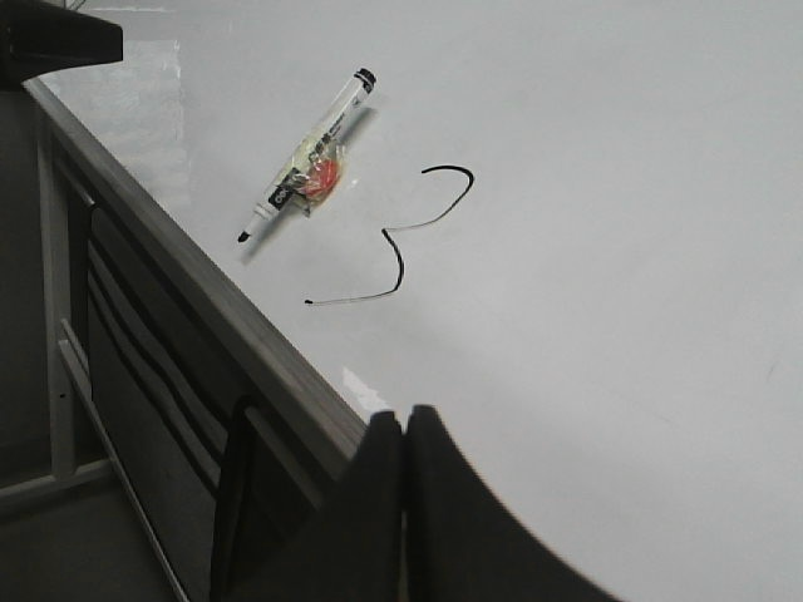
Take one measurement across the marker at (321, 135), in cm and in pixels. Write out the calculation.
True span ~ 13.7 cm
Endpoints: (244, 242), (368, 72)
Apparent span = sqrt((368 - 244)**2 + (242 - 72)**2) = 210 px
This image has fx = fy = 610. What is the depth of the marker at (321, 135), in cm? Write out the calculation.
Depth = focal length * true span / apparent span = 610 * 13.7 / 210 = 39.8 cm
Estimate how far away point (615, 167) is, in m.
0.32
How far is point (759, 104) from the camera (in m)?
0.30
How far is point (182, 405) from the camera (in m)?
0.55
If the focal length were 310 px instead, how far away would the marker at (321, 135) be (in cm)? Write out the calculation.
Depth = focal length * true span / apparent span = 310 * 13.7 / 210 = 20.2 cm
